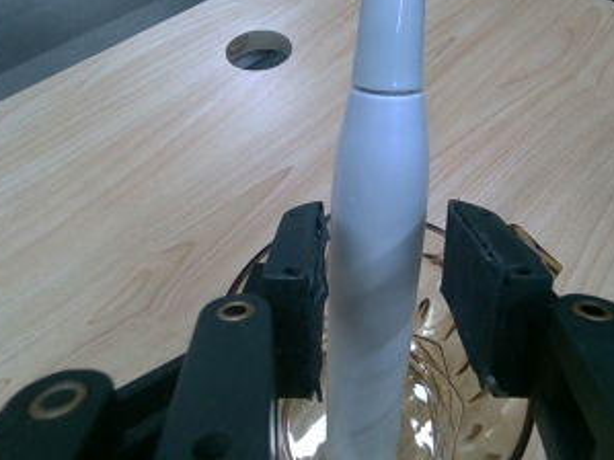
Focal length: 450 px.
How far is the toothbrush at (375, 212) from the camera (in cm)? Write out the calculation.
Real span ≈ 2.0 cm
Opposite edges: (330, 209), (424, 217)
Apparent span = √((424 − 330)² + (217 − 209)²) = 94 px
Distance = focal length × real span ÷ apparent span = 450 × 2.0 ÷ 94 = 9.6 cm
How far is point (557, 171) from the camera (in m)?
0.265
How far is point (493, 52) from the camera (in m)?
0.329
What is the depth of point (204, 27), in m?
0.347
